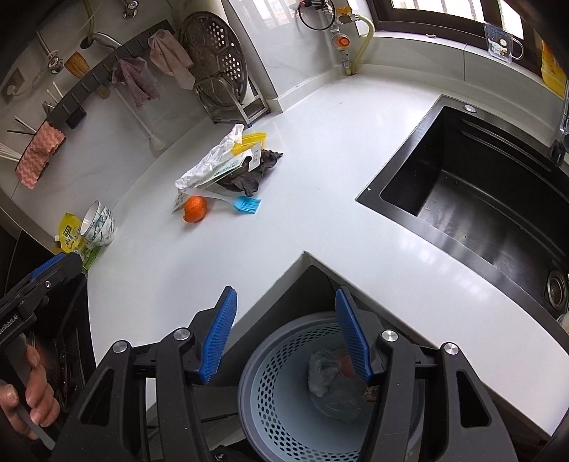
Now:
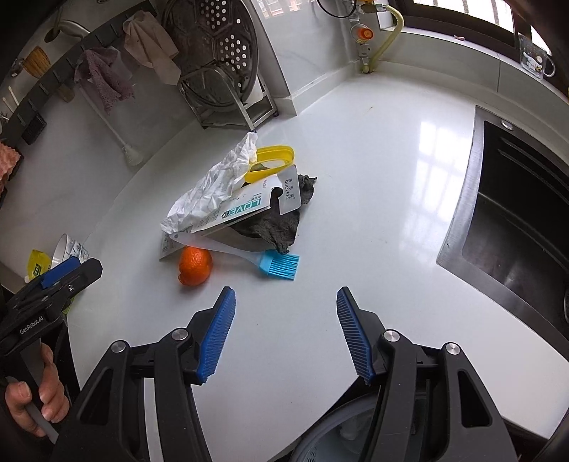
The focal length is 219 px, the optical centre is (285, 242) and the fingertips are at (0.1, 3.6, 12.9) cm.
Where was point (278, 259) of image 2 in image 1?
[246, 201]
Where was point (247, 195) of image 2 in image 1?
[230, 161]
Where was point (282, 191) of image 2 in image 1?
[251, 158]
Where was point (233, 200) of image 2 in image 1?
[222, 165]
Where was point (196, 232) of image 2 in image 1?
[198, 186]
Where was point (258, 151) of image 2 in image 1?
[244, 136]
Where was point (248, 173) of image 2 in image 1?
[233, 148]
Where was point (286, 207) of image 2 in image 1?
[252, 166]
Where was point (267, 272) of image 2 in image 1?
[239, 209]
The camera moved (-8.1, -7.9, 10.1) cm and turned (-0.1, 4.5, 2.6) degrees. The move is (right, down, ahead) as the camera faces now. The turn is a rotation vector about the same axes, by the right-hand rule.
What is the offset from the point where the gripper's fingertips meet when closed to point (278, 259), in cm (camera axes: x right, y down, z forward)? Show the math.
In image 1: (246, 201)
Lens distortion: small
Without the rotation = (246, 201) rotated by (0.1, -4.5, -2.6) degrees = (226, 202)
Disparity in y = 202 - 259 = -57 px
Pixels from centre = 202 - 242 = -40 px
Depth = (focal length · move down - pixels from centre · move ahead) / disparity = (219 · (-7.9) - (-40) · 10.1) / (-57) = (-1730.1 - (-404)) / (-57) = -1326.1 / (-57) = 23.3 cm
Right of the camera = (x - centre x) · depth / focal length = (278 - 285) · 23.3 / 219 = -0.7 cm
Down from the camera = (y - centre y) · depth / focal length = (259 - 242) · 23.3 / 219 = 1.8 cm
From the fingertips = (right, down, depth) - fingertips = (-0.7, 1.8, 23.3) - (0.1, 3.6, 12.9) = (-0.8, -1.8, 10.4) cm
Between the fingers? no
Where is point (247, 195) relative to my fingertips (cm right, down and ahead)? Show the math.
In image 1: (230, 161)
Lens distortion: too large to triangulate
Estimated depth ≈ 22.7 cm
Right of the camera ≈ -4.1 cm
Down from the camera ≈ -5.0 cm
From the fingertips = (right, down, depth) - fingertips = (-4.1, -5.0, 22.7) - (0.1, 3.6, 12.9) = (-4.2, -8.6, 9.8) cm
Between the fingers? no
